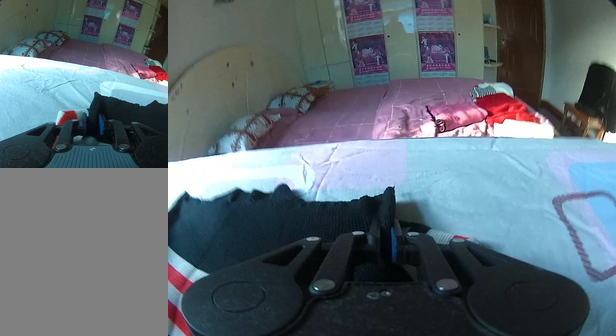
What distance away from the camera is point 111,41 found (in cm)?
221.9

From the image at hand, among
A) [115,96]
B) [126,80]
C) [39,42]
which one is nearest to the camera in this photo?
[115,96]

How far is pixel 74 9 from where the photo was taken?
185.2 cm

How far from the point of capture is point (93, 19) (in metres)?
1.965

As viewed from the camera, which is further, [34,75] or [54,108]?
[34,75]

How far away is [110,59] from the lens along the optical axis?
107.7cm

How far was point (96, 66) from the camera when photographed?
994 millimetres

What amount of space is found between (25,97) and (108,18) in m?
2.325

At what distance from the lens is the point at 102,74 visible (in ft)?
0.922

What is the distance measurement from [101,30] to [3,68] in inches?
88.09

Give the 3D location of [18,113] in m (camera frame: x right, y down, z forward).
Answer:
(-0.105, 0.045, 0.143)

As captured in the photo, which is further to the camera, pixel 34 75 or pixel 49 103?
pixel 34 75

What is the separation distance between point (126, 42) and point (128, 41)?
46mm

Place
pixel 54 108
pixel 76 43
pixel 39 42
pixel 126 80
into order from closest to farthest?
pixel 54 108
pixel 126 80
pixel 39 42
pixel 76 43

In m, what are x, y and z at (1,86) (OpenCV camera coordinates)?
(-0.179, 0.001, 0.181)

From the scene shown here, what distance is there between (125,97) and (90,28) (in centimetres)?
223.1

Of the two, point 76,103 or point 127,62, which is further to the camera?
point 127,62

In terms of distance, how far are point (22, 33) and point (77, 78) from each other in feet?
3.948

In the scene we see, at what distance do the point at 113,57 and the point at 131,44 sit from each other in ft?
4.798

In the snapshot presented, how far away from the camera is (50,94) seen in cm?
19.0

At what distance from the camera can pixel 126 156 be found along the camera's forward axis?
0.050 meters

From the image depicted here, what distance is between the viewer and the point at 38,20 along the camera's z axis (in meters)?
1.271

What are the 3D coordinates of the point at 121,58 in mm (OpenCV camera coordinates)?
(423, -300, 1167)
